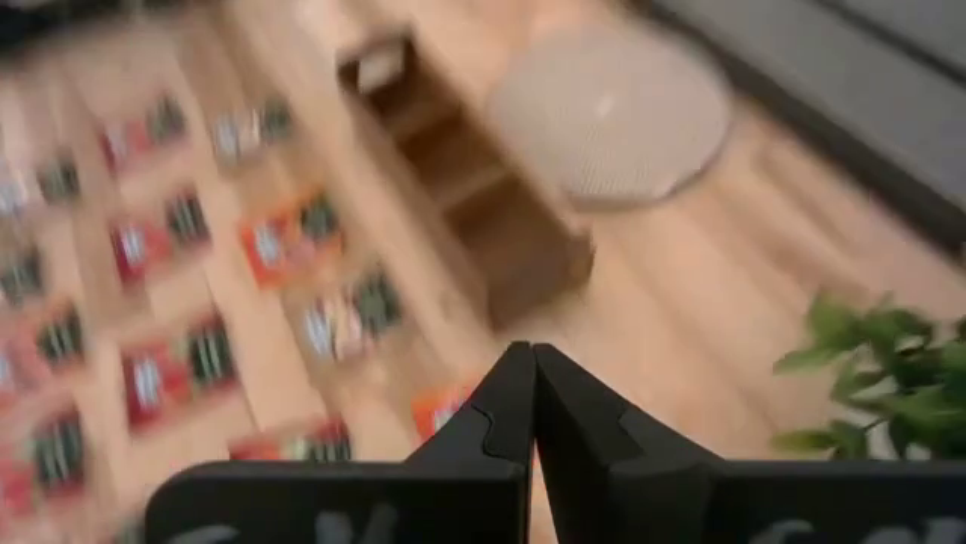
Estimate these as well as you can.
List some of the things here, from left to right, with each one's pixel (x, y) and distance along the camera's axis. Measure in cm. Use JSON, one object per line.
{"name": "red packet", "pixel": [32, 348], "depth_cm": 36.2}
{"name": "red packet", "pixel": [49, 466], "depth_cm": 31.8}
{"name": "red packet", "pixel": [126, 144], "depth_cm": 45.2}
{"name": "red packet", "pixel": [144, 242], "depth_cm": 39.6}
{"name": "red packet", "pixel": [162, 377], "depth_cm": 33.7}
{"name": "red packet", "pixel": [287, 242], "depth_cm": 38.4}
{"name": "red packet", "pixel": [326, 440], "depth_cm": 31.0}
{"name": "wooden box", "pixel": [507, 244], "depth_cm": 35.3}
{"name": "round woven placemat", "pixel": [602, 114], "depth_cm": 40.1}

